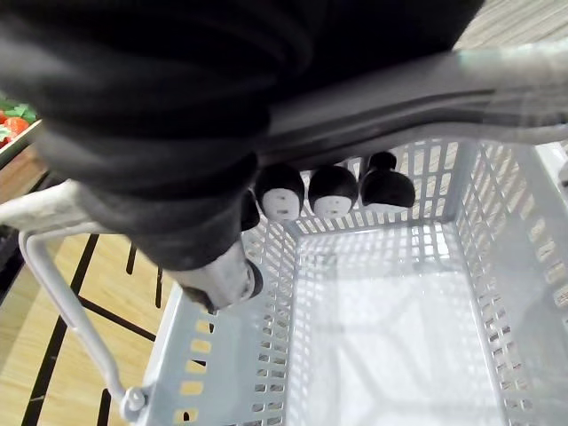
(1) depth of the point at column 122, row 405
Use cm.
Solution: 15.3 centimeters
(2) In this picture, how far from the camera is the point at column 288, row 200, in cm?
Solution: 9.3 centimeters
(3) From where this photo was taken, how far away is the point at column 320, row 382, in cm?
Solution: 31.0 centimeters
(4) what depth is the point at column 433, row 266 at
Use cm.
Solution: 32.4 centimeters
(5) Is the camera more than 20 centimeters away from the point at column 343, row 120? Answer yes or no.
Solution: No
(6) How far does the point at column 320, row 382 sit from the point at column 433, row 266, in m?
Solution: 0.192 meters
